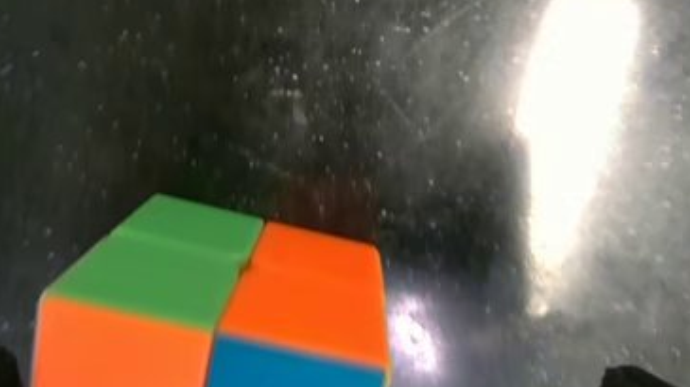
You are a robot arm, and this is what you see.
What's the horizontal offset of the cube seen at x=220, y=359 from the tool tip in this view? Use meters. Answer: 0.014 meters left
